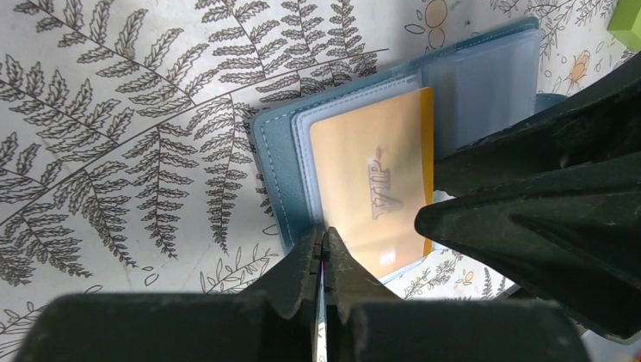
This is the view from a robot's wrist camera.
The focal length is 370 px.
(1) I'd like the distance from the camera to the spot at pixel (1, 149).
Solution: about 9.3 cm
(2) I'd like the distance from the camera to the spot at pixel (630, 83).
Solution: about 12.2 cm
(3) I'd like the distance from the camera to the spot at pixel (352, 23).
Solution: about 13.3 cm
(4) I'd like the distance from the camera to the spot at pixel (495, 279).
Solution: about 25.6 cm
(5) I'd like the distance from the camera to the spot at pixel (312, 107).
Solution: about 12.7 cm
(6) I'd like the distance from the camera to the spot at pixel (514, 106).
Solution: about 17.6 cm
